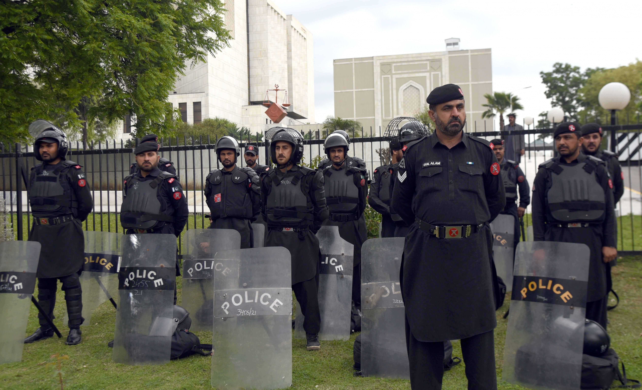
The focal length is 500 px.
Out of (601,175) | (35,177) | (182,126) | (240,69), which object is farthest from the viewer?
(240,69)

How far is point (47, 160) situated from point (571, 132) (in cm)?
539

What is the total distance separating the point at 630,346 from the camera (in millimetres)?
4988

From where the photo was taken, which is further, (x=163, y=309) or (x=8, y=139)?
(x=8, y=139)

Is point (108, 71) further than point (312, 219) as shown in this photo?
Yes

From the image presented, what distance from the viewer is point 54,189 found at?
545 cm

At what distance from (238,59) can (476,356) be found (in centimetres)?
7232

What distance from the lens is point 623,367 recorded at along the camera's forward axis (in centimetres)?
405

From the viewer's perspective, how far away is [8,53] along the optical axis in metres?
8.31

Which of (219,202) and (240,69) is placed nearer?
(219,202)

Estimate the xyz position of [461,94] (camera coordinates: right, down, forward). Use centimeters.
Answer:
(84, -59, 300)

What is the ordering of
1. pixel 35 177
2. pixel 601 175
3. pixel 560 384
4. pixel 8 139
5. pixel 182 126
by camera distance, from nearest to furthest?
pixel 560 384
pixel 601 175
pixel 35 177
pixel 8 139
pixel 182 126

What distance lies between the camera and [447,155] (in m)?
3.04

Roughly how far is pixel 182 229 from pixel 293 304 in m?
2.37

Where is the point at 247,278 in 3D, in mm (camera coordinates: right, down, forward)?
(-596, 677, 4070)

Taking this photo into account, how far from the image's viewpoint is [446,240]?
2943mm

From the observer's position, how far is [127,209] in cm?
541

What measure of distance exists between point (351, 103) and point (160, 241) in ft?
245

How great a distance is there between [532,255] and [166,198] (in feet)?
12.2

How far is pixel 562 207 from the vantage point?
4680 mm

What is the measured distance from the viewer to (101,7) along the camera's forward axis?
10.3 m

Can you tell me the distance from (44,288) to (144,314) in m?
1.58

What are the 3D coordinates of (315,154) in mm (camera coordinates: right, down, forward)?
(-209, -1490, 18609)
